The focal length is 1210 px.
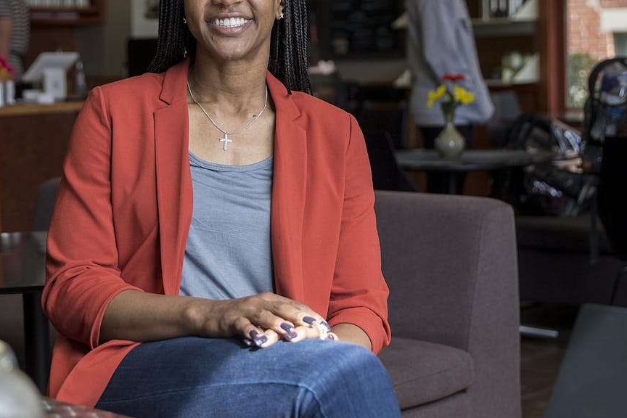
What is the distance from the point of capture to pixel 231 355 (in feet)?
5.18

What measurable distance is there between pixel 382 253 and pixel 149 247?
102 cm

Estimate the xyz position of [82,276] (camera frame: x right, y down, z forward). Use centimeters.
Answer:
(-34, 10, 180)

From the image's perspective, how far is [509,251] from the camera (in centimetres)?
269

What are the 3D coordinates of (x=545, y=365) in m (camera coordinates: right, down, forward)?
(0.79, 0.53, 4.16)

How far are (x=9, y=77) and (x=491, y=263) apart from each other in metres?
3.62

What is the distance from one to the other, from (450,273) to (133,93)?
3.27 feet

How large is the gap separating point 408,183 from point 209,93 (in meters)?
2.40

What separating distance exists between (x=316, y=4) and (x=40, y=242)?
6.79 meters

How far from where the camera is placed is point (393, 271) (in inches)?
108

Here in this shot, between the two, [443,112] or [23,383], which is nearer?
[23,383]

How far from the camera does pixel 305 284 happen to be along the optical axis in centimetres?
190

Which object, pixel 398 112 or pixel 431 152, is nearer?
pixel 431 152

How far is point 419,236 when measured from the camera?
2.73 meters

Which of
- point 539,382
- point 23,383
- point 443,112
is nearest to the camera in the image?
point 23,383

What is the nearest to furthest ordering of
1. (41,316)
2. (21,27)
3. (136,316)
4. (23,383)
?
(23,383) → (136,316) → (41,316) → (21,27)

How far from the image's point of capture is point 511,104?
7.52 m

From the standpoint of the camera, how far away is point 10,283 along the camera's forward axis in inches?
90.4

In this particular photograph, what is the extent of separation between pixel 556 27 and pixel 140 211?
656 centimetres

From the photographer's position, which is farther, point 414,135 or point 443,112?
point 414,135

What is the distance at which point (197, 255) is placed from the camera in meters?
1.87

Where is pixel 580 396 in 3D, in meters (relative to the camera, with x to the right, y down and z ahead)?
(0.24, 0.17, 1.08)

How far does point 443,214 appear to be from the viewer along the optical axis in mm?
2699
